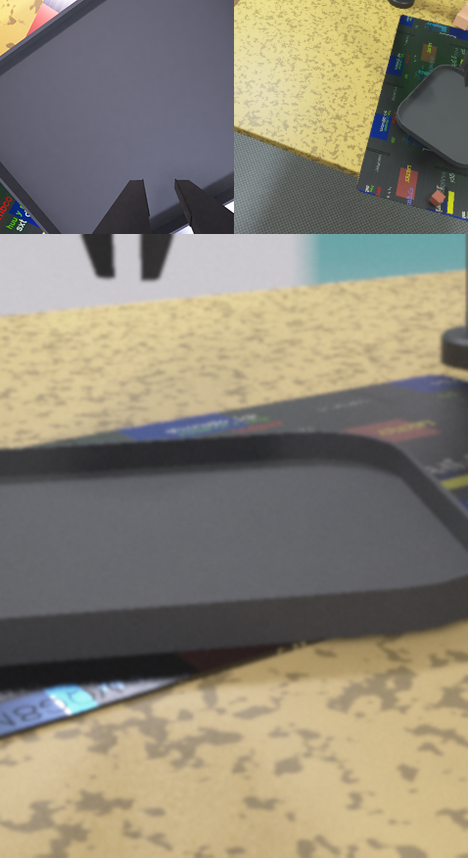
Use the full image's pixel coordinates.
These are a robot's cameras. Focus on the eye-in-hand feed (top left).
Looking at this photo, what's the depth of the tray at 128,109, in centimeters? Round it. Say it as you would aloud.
twenty-three centimetres
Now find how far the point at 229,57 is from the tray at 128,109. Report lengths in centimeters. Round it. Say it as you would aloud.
ten centimetres
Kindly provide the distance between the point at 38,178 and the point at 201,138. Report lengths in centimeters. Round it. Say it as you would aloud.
seventeen centimetres
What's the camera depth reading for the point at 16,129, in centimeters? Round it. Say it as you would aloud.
twenty-three centimetres
